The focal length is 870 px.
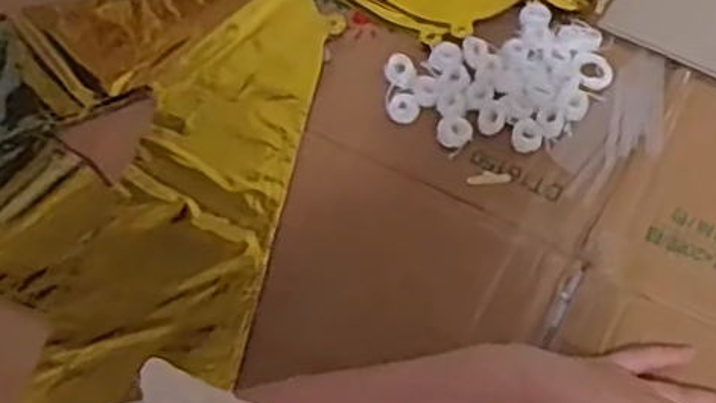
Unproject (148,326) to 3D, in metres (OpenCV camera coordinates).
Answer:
(-0.122, 0.074, 0.526)

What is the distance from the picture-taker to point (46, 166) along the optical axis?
593 millimetres

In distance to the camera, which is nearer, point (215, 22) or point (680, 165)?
point (680, 165)

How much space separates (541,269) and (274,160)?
18.7cm

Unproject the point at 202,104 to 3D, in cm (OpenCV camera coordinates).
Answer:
(-10.2, -6.4, 59.5)

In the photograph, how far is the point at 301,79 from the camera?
0.605 meters

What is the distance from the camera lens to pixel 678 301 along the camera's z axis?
1.665 ft

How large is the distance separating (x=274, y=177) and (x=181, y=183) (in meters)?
0.060

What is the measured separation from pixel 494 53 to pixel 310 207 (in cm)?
16.7

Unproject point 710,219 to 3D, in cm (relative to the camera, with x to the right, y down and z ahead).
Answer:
(22.1, 1.1, 52.8)

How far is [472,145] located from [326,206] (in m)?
0.104

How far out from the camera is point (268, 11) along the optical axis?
0.643 meters

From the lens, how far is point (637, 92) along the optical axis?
57.5 centimetres

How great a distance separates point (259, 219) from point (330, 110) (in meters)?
0.091

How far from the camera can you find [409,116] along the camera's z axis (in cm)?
58.4

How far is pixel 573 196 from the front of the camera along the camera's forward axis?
0.547 m

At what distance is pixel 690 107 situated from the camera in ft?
1.861

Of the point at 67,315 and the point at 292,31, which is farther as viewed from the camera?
the point at 292,31

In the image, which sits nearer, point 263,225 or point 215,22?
point 263,225

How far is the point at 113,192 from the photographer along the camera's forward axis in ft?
1.881
